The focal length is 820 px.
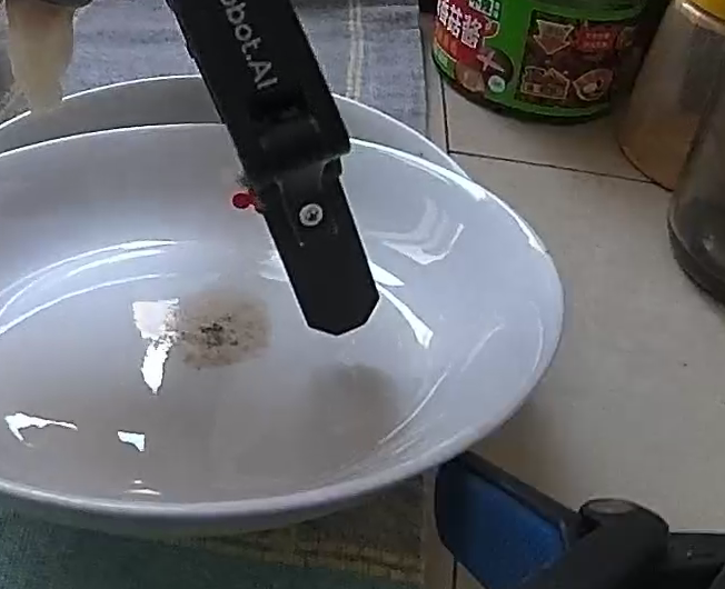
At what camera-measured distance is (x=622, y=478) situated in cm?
22.7

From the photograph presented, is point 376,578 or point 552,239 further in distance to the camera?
point 552,239

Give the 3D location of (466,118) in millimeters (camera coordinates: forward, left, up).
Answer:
(355, -46, 74)

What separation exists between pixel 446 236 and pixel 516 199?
13.8cm

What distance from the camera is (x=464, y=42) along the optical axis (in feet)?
1.167

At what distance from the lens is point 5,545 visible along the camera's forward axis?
184 millimetres

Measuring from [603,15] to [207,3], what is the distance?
0.779 ft

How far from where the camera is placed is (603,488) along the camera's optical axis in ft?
0.731

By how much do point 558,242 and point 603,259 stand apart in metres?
0.018

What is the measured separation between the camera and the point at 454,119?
35.4 centimetres

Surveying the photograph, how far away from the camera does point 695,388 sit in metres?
0.256

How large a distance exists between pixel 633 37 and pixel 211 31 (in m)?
0.261

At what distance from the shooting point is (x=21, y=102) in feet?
1.051

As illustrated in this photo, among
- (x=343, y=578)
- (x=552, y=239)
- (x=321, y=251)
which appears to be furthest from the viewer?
(x=552, y=239)

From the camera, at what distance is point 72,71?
343 mm

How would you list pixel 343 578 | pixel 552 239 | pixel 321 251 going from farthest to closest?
pixel 552 239
pixel 343 578
pixel 321 251

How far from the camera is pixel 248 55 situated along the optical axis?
0.140 metres

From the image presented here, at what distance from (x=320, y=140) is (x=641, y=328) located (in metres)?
0.166

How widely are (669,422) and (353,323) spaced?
0.131m

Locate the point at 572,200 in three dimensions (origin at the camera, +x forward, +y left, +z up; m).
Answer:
(0.322, -0.083, 0.035)

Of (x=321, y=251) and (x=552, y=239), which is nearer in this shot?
(x=321, y=251)

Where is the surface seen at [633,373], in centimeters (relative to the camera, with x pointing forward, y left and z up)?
(25.7, -8.7, -2.5)
